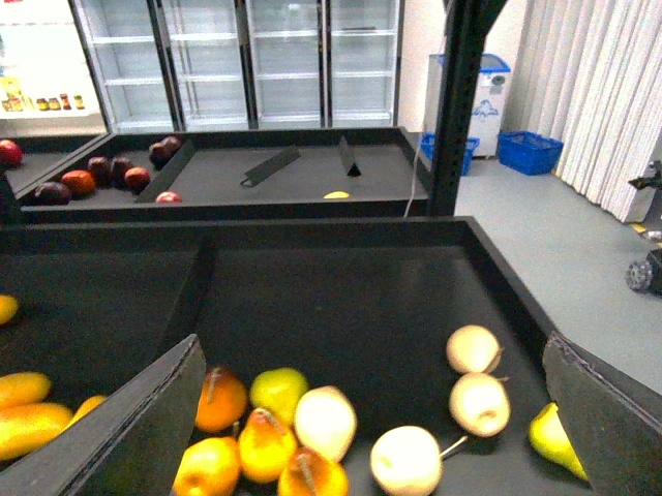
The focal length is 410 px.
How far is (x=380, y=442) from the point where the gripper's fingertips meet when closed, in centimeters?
44.0

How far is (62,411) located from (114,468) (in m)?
0.60

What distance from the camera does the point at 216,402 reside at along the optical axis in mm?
528

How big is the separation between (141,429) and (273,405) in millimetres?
487

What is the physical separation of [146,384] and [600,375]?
3.53 inches

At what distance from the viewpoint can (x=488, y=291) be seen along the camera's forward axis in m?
0.82

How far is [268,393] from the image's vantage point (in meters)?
0.54

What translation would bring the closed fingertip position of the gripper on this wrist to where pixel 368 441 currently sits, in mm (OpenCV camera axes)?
(41, 225, 436)

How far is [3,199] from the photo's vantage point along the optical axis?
98.1 cm

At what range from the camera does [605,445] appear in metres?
0.08

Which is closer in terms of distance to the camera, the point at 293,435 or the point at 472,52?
the point at 293,435

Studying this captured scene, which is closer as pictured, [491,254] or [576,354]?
[576,354]

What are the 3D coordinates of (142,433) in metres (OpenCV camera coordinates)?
(-0.034, 0.033, 0.074)

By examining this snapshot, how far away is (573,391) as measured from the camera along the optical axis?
0.09 meters

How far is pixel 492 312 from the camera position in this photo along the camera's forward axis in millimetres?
767

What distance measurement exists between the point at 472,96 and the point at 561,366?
0.87 meters

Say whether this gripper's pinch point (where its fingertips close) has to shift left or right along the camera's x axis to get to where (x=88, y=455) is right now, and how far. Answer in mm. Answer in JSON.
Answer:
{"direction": "left", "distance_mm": 46}

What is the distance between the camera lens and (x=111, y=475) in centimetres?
6.6

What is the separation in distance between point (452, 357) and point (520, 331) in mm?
150

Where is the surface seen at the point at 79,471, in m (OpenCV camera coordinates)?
(-0.037, 0.033, 0.061)

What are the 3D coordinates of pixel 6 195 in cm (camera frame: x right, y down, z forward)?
(-78.6, -13.9, 98.7)

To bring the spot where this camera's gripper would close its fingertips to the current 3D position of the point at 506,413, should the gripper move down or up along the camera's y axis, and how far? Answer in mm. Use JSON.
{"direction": "down", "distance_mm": 186}

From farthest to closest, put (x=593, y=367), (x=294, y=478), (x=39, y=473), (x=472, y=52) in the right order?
(x=472, y=52) > (x=294, y=478) > (x=593, y=367) > (x=39, y=473)

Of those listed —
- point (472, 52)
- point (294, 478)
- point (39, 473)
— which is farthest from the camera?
point (472, 52)

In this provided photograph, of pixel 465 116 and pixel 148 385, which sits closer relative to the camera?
pixel 148 385

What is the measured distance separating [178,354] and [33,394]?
2.131ft

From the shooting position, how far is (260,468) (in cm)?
45.2
